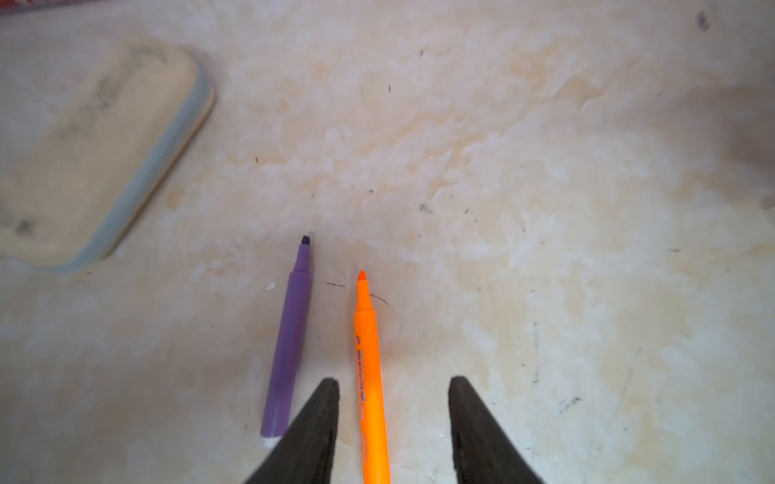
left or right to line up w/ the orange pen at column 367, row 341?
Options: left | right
left
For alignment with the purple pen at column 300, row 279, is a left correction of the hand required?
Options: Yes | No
Yes
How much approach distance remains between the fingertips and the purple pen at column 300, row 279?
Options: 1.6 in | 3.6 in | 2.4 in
3.6 in
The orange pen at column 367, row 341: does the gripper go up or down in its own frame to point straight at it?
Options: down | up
down
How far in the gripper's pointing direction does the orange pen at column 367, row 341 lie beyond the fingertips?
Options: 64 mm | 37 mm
64 mm
